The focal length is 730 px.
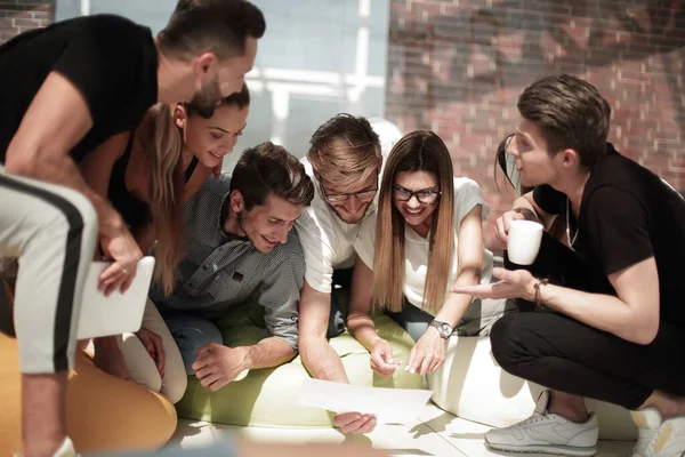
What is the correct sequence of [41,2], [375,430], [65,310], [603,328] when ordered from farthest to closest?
[41,2], [375,430], [603,328], [65,310]

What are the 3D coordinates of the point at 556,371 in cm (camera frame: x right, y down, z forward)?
(53, 36, 182)

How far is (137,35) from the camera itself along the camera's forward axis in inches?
54.7

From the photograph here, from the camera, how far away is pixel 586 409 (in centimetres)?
200

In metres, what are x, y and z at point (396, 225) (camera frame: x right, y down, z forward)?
(0.17, -0.01, 2.24)

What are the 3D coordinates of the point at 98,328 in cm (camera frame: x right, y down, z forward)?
(-48, 20, 144)

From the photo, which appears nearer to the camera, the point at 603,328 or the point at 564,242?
the point at 603,328

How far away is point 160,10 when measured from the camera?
5266 millimetres

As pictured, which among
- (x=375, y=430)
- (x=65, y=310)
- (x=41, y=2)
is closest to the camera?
(x=65, y=310)

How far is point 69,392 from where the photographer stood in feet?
5.68

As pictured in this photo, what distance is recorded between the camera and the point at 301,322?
2191mm

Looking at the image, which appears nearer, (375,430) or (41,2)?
(375,430)

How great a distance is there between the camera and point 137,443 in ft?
5.89

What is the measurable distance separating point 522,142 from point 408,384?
0.93m

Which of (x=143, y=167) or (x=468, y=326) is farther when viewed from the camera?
(x=468, y=326)

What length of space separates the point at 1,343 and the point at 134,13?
406 cm

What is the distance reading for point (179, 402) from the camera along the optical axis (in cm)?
217

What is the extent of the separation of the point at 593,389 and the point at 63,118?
1.38 m

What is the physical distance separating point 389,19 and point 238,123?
4.22 meters

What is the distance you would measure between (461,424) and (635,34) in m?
5.08

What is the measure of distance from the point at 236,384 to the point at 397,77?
13.3 ft

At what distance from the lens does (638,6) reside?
6242 millimetres

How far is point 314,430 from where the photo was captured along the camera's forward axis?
2.12m
